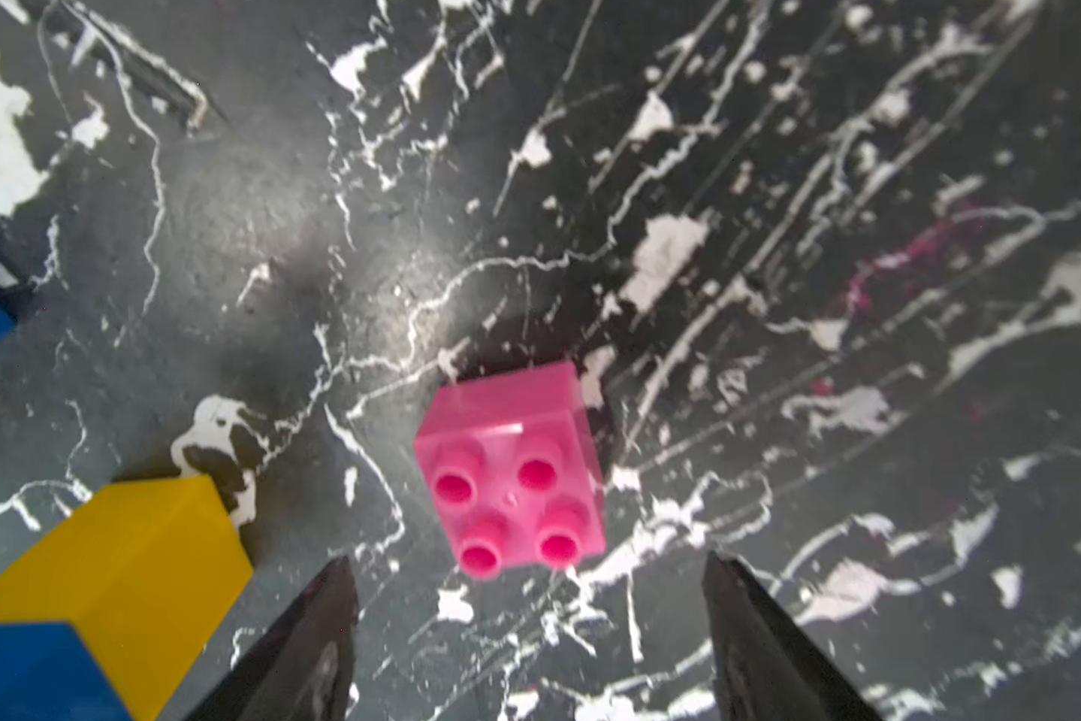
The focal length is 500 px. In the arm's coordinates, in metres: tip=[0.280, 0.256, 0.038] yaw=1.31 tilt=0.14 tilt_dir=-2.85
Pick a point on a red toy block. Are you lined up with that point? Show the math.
Red toy block: at (503, 439)
Spot straight below the gripper: (540, 568)
Error right in the picture ≈ -0.007 m
Error up in the picture ≈ 0.025 m
Picture right, in the arm's axes = (cos(yaw), sin(yaw)) = (cos(1.31), sin(1.31)) = (0.258, 0.966)
Picture up, in the arm's axes = (-sin(yaw), cos(yaw)) = (-0.966, 0.258)
Move = error right × picture right + error up × picture up = -0.007 × (0.258, 0.966) + 0.025 × (-0.966, 0.258) = (-0.026, 0.000) m
Goal = tip + move = (0.280, 0.256) + (-0.026, 0.000) = (0.254, 0.256) m
Distance to move = √((-0.026)² + 0.000²) = 0.026 m
Lined up (within 0.02 m)? 0.026 ≥ 0.02, so no
